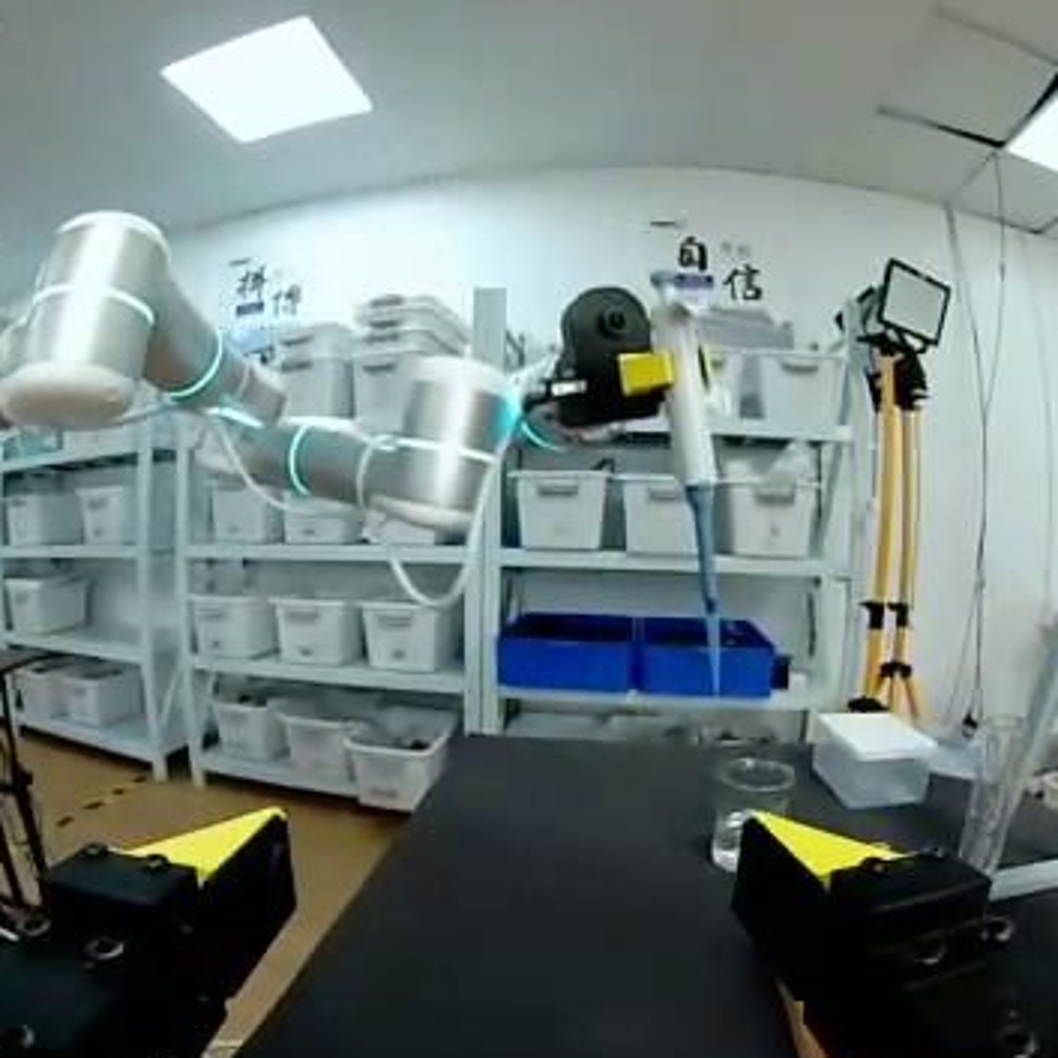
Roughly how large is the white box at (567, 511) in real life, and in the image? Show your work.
True size: about 24.9 cm
Edge pixels: (520, 511), (603, 511)
Apparent size = 603 - 520 = 83 px
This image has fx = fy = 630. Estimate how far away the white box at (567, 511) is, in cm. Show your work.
Depth = focal length * true size / apparent size = 630 * 24.9 / 83 = 189.0 cm
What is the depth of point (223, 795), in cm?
216.6
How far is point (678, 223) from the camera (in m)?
2.241
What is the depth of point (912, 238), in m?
2.066
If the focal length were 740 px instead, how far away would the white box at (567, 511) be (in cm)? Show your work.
Depth = focal length * true size / apparent size = 740 * 24.9 / 83 = 222.0 cm
